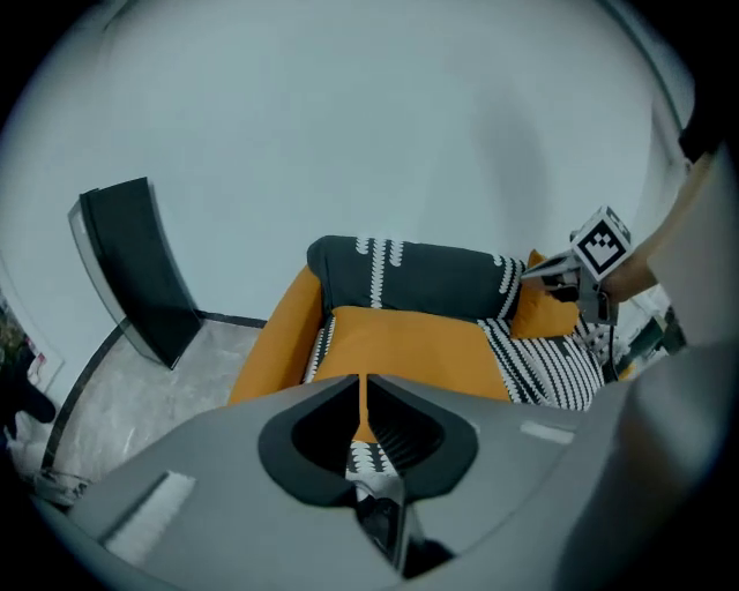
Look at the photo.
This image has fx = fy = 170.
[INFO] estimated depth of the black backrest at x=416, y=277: 67.3 centimetres
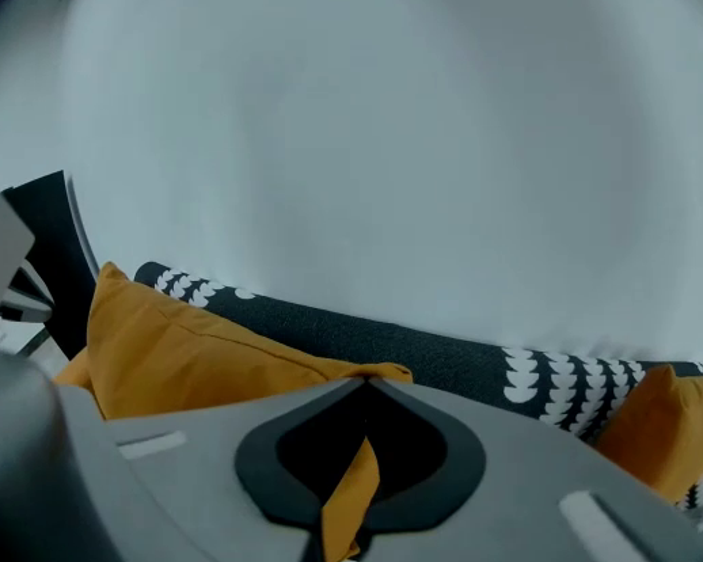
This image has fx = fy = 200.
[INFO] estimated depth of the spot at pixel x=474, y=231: 18.3 centimetres
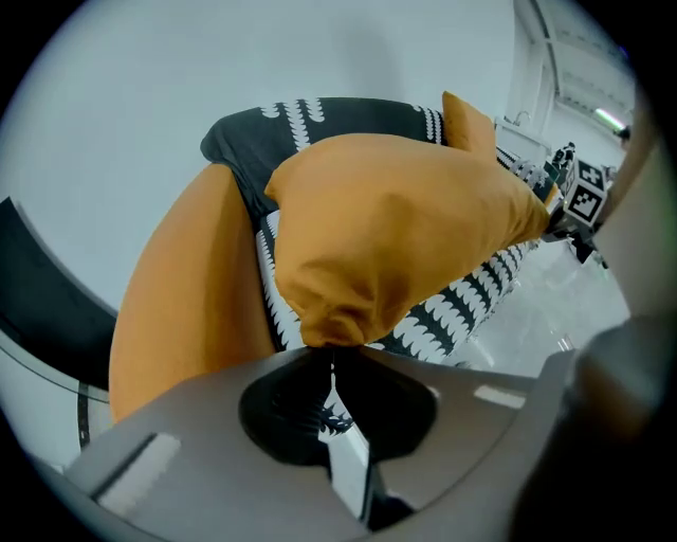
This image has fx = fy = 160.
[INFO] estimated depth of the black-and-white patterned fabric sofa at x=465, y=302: 23.2 centimetres
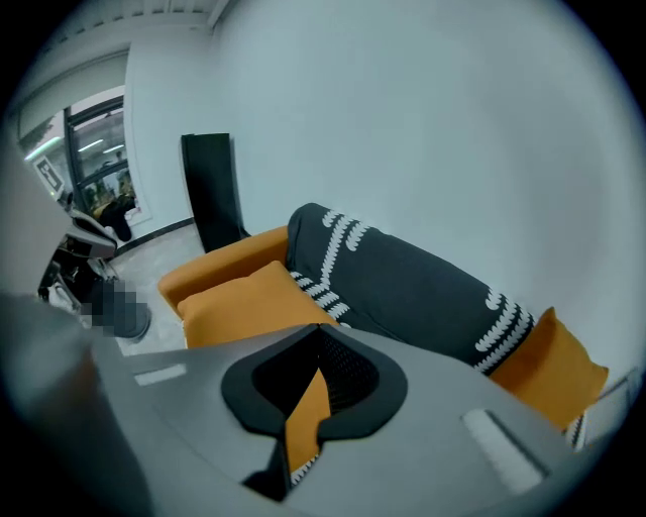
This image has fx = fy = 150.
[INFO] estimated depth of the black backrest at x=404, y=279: 42.9 centimetres
